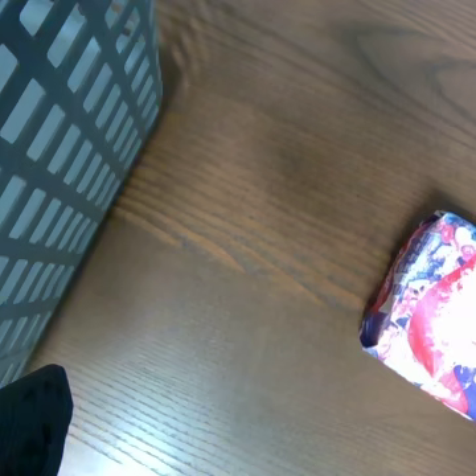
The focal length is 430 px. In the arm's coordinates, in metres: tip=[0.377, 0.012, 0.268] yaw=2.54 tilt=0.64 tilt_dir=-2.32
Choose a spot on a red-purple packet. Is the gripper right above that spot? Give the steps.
Red-purple packet: at (459, 316)
Where the gripper would land: (239, 335)
Error right in the image ≈ 0.163 m
Error up in the image ≈ 0.016 m
Image right, in the arm's axes = (cos(yaw), sin(yaw)) = (cos(2.54), sin(2.54)) = (-0.824, 0.566)
Image up, in the arm's axes = (-sin(yaw), cos(yaw)) = (-0.566, -0.824)
Move = error right * image right + error up * image up = 0.163 * (-0.824, 0.566) + 0.016 * (-0.566, -0.824) = (-0.143, 0.079) m
New position = tip + move = (0.377, 0.012) + (-0.143, 0.079) = (0.234, 0.091) m
Distance to move = sqrt((-0.143)^2 + 0.079^2) = 0.163 m
Lined up (within 0.02 m)? 0.163 >= 0.02, so no
